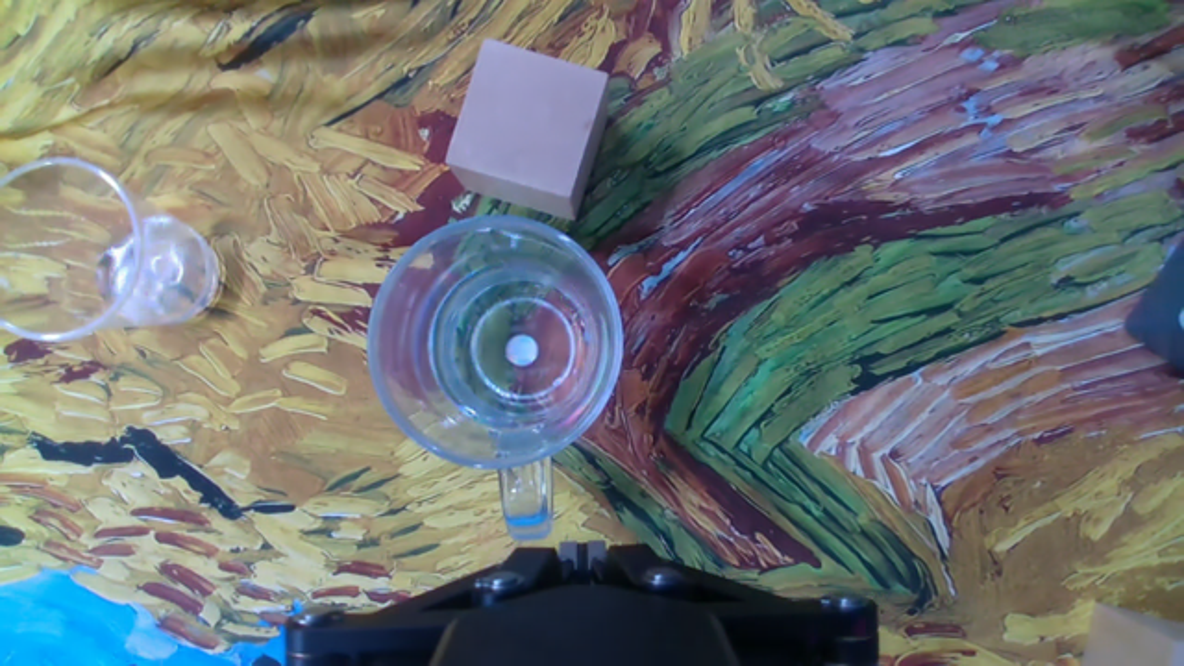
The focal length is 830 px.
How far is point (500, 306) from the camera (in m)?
0.40
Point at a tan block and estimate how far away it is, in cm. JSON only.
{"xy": [528, 132], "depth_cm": 37.1}
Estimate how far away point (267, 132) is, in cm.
43.2
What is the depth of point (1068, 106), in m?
0.43
